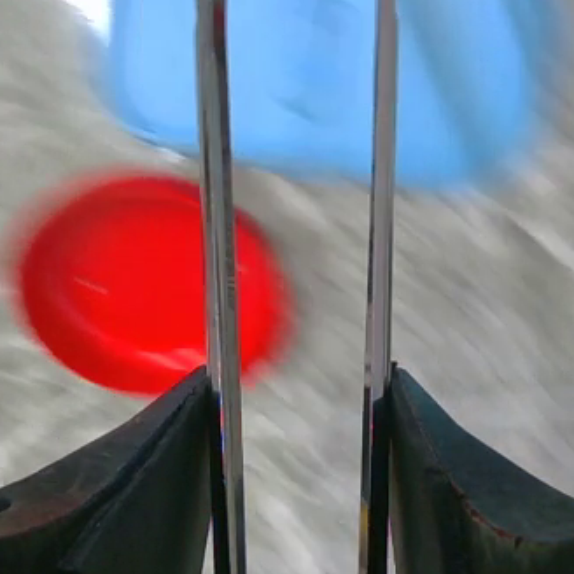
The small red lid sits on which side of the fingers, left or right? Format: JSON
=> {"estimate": "left"}
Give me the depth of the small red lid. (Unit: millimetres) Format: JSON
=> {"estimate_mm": 300}
